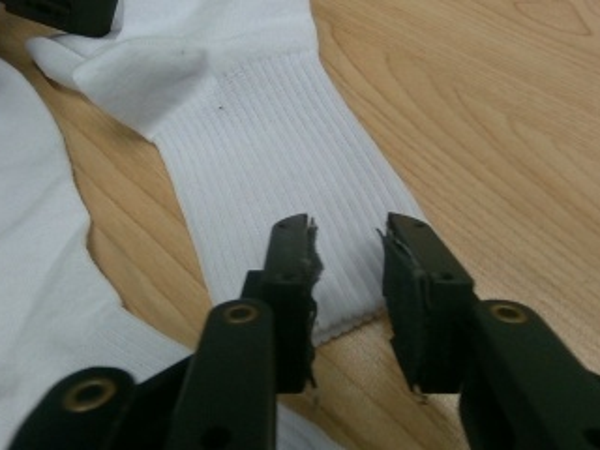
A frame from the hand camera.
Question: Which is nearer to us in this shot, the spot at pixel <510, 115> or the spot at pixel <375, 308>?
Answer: The spot at pixel <375, 308>.

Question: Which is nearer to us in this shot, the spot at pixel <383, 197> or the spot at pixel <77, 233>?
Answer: The spot at pixel <383, 197>.

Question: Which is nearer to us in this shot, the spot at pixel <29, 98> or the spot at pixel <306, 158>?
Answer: The spot at pixel <306, 158>.

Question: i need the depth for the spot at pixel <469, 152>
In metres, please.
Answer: Around 0.137 meters.

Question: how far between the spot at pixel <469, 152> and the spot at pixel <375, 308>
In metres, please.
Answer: Around 0.067 meters.

